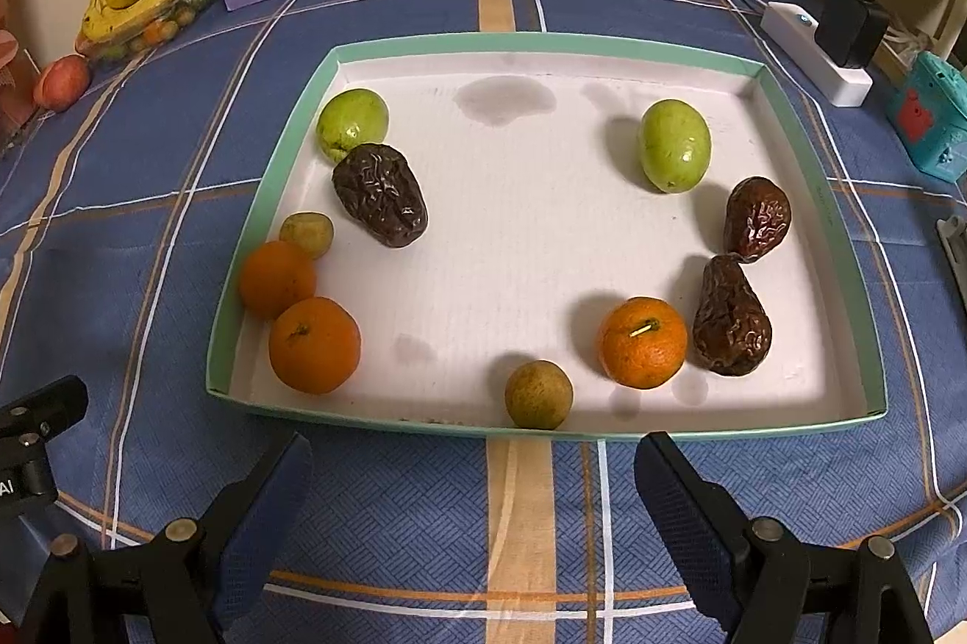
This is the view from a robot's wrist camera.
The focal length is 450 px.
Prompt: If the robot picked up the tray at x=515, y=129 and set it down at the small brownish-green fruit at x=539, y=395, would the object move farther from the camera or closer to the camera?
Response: closer

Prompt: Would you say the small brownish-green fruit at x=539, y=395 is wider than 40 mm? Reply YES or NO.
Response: NO

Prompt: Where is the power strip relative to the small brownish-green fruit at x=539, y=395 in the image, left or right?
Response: right

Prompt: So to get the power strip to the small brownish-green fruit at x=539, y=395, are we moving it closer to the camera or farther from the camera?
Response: closer

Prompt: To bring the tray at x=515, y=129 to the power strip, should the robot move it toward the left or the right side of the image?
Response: right

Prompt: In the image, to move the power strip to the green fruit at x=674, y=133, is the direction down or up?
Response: down

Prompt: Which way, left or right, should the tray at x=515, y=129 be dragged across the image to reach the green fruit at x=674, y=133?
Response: right

